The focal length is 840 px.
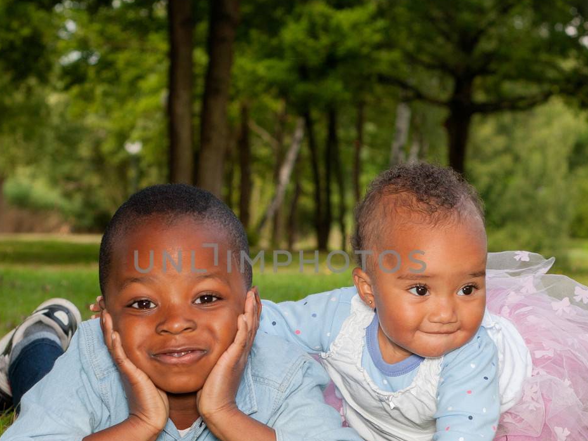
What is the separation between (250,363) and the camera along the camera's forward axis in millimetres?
3123

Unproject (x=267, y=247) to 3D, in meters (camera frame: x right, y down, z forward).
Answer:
(-0.86, 0.88, 27.46)

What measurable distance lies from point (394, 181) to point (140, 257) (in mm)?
992

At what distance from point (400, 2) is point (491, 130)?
1034 inches

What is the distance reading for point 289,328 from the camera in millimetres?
3497

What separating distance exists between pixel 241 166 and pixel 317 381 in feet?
86.5

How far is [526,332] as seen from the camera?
3518 millimetres

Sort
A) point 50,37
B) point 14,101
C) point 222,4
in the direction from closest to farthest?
point 222,4, point 50,37, point 14,101

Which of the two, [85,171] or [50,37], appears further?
[85,171]

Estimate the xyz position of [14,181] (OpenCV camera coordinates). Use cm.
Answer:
(-1958, -274, 5832)

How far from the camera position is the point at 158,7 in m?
22.7

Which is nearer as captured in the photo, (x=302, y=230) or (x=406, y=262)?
(x=406, y=262)

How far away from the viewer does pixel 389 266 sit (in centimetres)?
300

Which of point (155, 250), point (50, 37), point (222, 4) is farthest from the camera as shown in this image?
point (50, 37)

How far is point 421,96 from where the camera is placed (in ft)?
78.8

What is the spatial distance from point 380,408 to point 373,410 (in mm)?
59

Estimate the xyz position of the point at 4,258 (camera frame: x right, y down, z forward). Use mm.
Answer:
(-5980, 787, 17150)

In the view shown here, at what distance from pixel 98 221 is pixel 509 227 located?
3632 cm

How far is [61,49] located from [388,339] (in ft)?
69.5

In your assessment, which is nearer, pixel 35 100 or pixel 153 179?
pixel 35 100

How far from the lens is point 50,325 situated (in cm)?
415

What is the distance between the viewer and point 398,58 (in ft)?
78.7

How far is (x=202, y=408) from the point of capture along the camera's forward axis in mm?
2777
